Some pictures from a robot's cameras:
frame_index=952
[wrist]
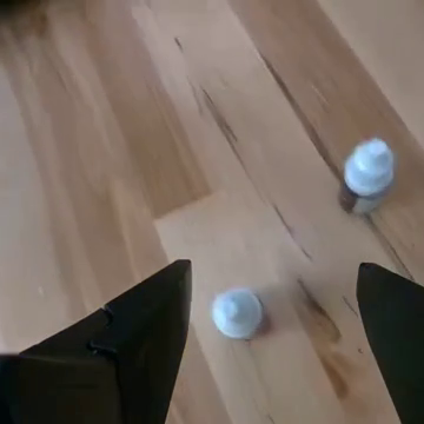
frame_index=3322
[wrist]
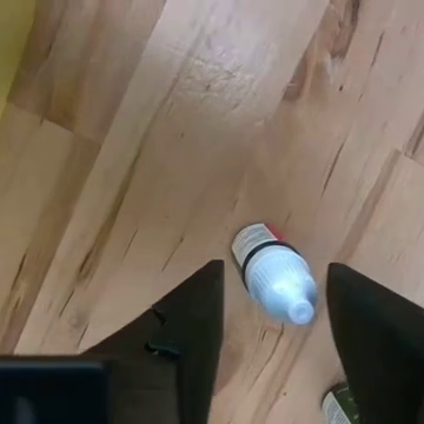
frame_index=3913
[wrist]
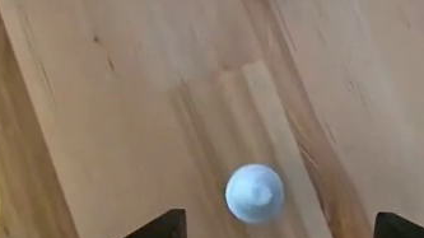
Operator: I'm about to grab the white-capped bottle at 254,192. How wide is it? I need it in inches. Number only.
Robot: 0.7
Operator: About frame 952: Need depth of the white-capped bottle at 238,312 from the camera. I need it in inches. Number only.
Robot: 5.0
